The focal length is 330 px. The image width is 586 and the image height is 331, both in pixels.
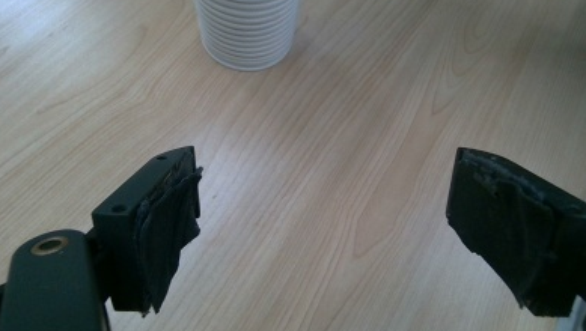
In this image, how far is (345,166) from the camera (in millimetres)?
227

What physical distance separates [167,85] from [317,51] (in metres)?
0.12

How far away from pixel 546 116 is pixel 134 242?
1.033 feet

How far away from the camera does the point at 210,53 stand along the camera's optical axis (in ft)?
0.80

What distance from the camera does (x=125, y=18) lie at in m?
0.25

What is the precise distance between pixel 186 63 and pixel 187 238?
0.19 m

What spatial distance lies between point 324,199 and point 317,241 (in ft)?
0.09

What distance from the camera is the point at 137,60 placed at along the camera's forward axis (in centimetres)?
23.8

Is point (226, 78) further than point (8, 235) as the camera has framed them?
Yes

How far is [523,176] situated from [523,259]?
0.74 inches

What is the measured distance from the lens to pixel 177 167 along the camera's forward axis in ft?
0.27

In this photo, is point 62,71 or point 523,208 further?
point 62,71

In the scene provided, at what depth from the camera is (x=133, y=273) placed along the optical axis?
67 millimetres

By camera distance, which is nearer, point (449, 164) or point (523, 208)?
point (523, 208)

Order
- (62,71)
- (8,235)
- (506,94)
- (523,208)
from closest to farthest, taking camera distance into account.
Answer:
(523,208), (8,235), (62,71), (506,94)

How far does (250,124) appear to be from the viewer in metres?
0.23

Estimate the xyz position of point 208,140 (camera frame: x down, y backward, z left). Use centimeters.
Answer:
(-1.7, -22.2, 5.7)

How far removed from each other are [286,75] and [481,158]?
0.608 feet

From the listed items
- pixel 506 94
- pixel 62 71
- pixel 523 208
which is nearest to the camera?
pixel 523 208

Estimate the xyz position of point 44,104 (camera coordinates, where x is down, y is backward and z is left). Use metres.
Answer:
(-0.041, -0.218, 0.168)

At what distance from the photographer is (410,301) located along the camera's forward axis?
7.84 inches

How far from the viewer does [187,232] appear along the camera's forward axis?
0.09 m

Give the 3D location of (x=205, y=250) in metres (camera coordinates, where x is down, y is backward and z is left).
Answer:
(0.051, -0.196, 0.052)
